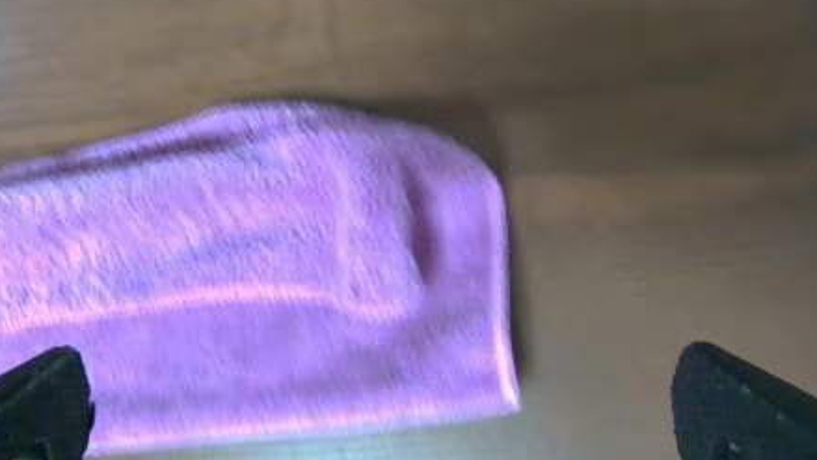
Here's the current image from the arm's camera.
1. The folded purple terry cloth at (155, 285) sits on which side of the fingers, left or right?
Left.
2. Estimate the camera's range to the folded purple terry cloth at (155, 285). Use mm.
About 228 mm.
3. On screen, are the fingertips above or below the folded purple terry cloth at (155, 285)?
Below.
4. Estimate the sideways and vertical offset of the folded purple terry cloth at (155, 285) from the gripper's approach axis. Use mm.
Left by 83 mm; down by 63 mm.
